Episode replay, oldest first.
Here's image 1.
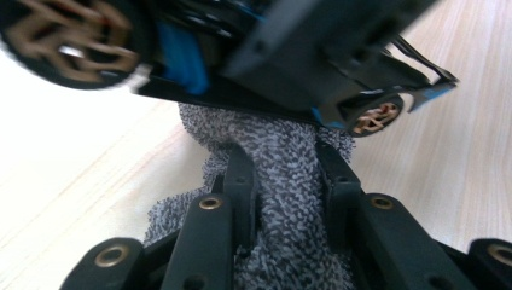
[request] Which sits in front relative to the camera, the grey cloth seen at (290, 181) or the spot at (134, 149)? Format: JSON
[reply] {"estimate": "grey cloth seen at (290, 181)"}
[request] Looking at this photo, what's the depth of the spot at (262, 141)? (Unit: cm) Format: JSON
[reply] {"estimate_cm": 7.6}
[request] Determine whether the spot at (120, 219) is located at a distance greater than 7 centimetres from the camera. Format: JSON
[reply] {"estimate": true}
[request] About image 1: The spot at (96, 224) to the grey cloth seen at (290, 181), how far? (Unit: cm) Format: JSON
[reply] {"estimate_cm": 10.6}
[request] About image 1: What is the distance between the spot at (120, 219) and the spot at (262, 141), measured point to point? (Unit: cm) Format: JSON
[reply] {"estimate_cm": 9.4}
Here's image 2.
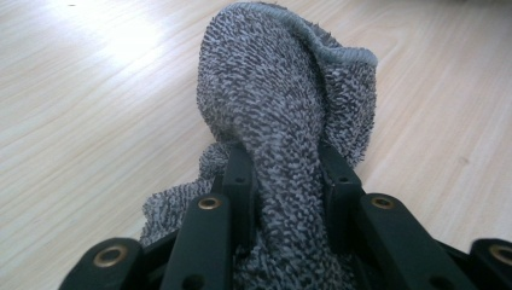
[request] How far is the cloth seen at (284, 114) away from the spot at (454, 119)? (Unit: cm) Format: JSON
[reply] {"estimate_cm": 15.6}
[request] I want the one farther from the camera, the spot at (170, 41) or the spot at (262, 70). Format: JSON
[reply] {"estimate": "spot at (170, 41)"}
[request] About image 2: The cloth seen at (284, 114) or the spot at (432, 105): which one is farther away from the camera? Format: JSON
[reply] {"estimate": "spot at (432, 105)"}
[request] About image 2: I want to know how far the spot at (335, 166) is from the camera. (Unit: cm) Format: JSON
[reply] {"estimate_cm": 8.1}
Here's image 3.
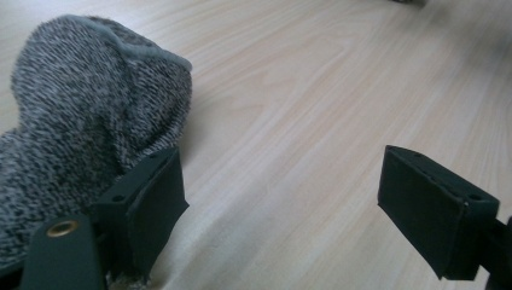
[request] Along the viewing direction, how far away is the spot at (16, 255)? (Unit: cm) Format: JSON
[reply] {"estimate_cm": 8.2}
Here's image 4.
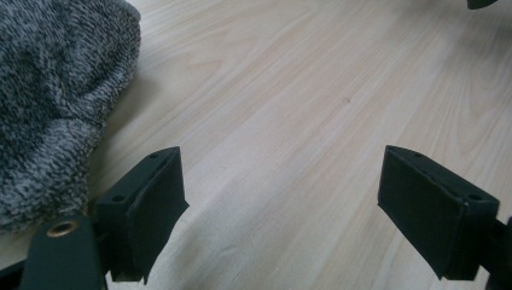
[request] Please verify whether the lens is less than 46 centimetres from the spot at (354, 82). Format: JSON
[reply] {"estimate": true}
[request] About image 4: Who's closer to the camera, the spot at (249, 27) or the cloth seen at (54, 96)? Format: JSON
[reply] {"estimate": "cloth seen at (54, 96)"}
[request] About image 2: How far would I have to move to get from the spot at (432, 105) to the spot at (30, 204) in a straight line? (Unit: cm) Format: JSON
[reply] {"estimate_cm": 25.4}
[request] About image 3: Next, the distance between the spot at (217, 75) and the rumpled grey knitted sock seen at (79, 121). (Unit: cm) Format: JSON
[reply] {"estimate_cm": 11.5}
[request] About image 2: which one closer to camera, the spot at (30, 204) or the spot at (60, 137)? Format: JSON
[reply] {"estimate": "spot at (30, 204)"}
